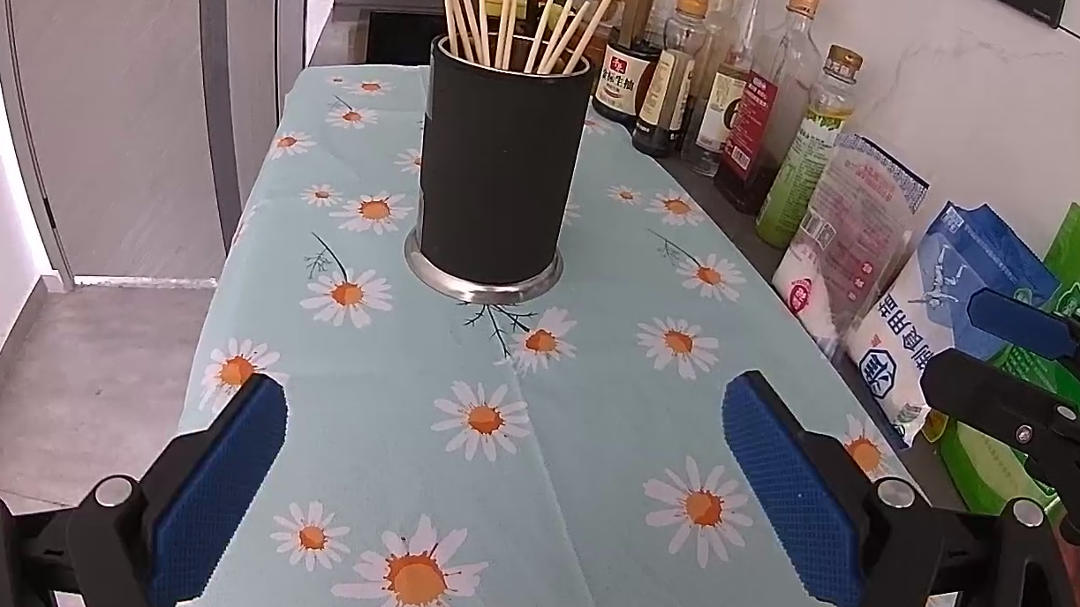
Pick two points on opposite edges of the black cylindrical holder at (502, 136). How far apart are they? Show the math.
Real size ≈ 19.0 cm
Edges: (482, 300), (515, 37)
Apparent size = √((515 - 482)² + (300 - 37)²) = 265 px
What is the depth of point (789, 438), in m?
0.084
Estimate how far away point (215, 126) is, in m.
1.245
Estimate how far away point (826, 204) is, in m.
0.390
